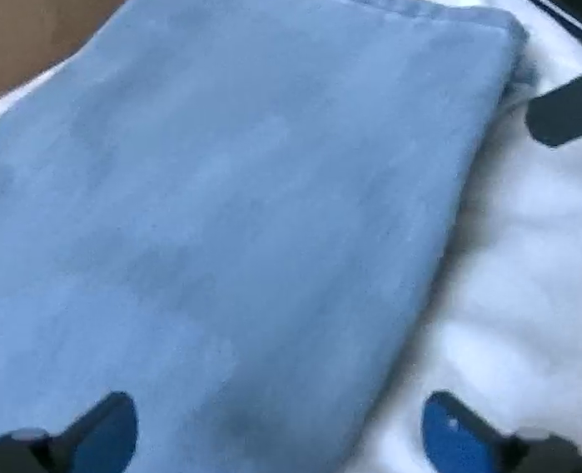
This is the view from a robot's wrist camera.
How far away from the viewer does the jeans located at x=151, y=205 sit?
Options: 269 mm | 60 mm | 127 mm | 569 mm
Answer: 269 mm
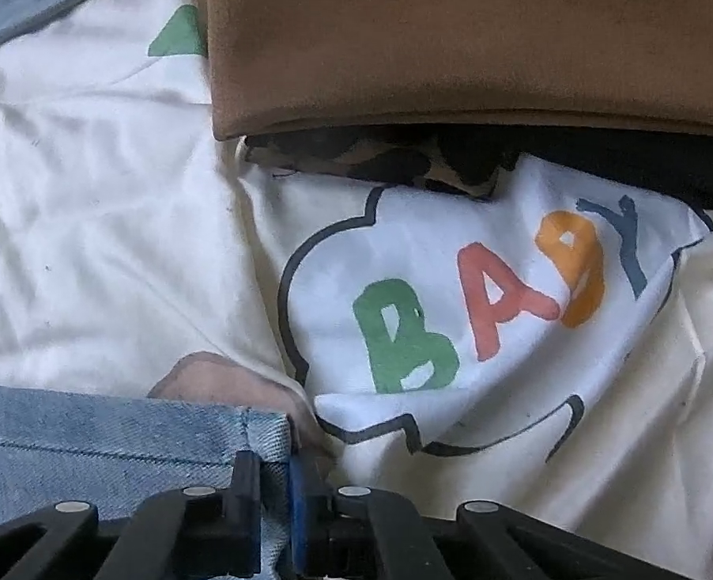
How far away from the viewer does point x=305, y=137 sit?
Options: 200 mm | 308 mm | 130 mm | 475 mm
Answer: 200 mm
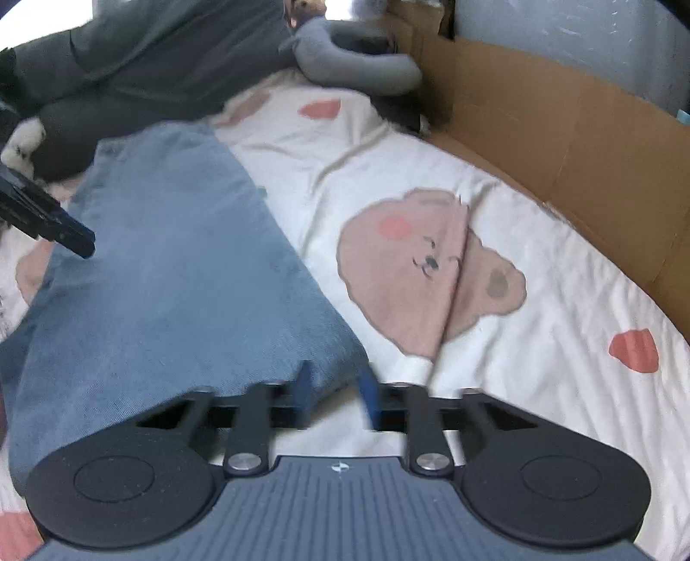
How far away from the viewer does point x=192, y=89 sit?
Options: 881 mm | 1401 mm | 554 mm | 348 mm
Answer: 554 mm
